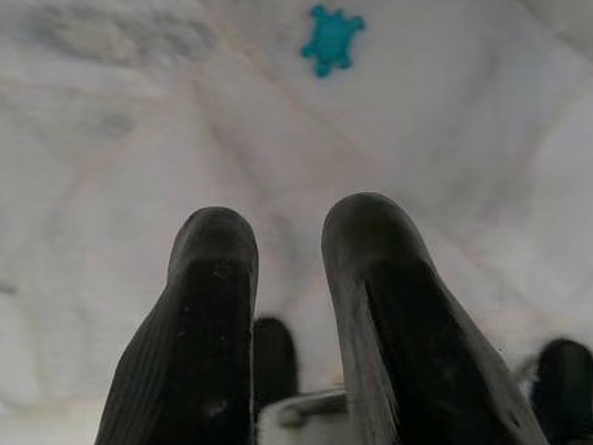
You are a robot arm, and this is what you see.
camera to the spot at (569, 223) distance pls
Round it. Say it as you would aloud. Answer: Sixty-eight centimetres.
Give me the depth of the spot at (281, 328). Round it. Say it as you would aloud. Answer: Sixty-five centimetres.
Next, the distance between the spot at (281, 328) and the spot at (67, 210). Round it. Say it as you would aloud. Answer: Thirty-one centimetres.
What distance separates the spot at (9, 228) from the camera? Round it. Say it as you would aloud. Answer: Sixty-five centimetres.
